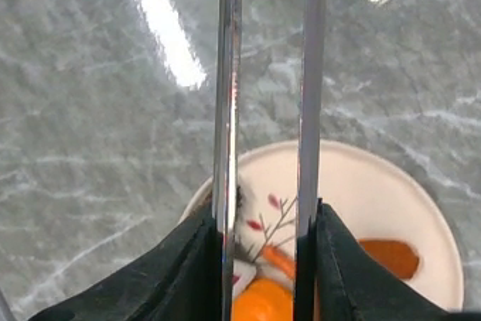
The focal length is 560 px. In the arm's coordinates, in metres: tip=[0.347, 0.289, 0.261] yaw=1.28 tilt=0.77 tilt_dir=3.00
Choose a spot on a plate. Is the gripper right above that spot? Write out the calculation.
Plate: pixel (379, 201)
Going straight down, the gripper lands at: (330, 129)
Error right in the picture ≈ 0.034 m
Error up in the picture ≈ -0.048 m
Picture right, in the arm's axes = (cos(yaw), sin(yaw)) = (cos(1.28), sin(1.28)) = (0.287, 0.958)
Picture up, in the arm's axes = (-sin(yaw), cos(yaw)) = (-0.958, 0.287)
Move = error right × picture right + error up × picture up = 0.034 × (0.287, 0.958) + (-0.048) × (-0.958, 0.287) = (0.056, 0.019) m
Target = tip + move = (0.347, 0.289) + (0.056, 0.019) = (0.403, 0.308) m
Distance to move = √(0.056² + 0.019²) = 0.059 m
Lined up (within 0.02 m)? 0.059 ≥ 0.02, so no
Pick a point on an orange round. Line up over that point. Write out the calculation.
Orange round: pixel (263, 310)
Going straight down, the gripper lands at: (330, 129)
Error right in the picture ≈ -0.041 m
Error up in the picture ≈ -0.120 m
Picture right, in the arm's axes = (cos(yaw), sin(yaw)) = (cos(1.28), sin(1.28)) = (0.287, 0.958)
Picture up, in the arm's axes = (-sin(yaw), cos(yaw)) = (-0.958, 0.287)
Move = error right × picture right + error up × picture up = -0.041 × (0.287, 0.958) + (-0.120) × (-0.958, 0.287) = (0.103, -0.074) m
Target = tip + move = (0.347, 0.289) + (0.103, -0.074) = (0.450, 0.215) m
Distance to move = √(0.103² + (-0.074)²) = 0.127 m
Lined up to begin with (within 0.02 m)? 0.127 ≥ 0.02, so no
